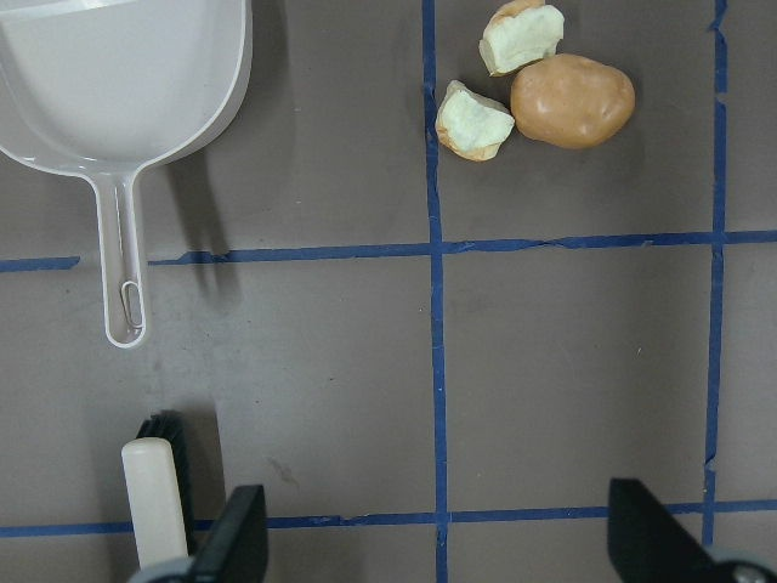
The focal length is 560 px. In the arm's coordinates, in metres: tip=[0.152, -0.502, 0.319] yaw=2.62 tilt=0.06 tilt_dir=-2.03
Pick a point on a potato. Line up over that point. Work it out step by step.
Potato: pixel (571, 100)
Where the gripper would land: (408, 340)
Offset right in the image: about 0.126 m
Offset up in the image: about 0.186 m
Image right, in the arm's axes = (cos(yaw), sin(yaw)) = (cos(2.62), sin(2.62)) = (-0.867, 0.498)
Image up, in the arm's axes = (-sin(yaw), cos(yaw)) = (-0.498, -0.867)
Move = offset right * image right + offset up * image up = 0.126 * (-0.867, 0.498) + 0.186 * (-0.498, -0.867) = (-0.202, -0.099) m
Target = tip + move = (0.152, -0.502) + (-0.202, -0.099) = (-0.050, -0.601) m
Distance to move = sqrt((-0.202)^2 + (-0.099)^2) = 0.225 m
Lined up already (within 0.02 m)? 0.225 >= 0.02, so no
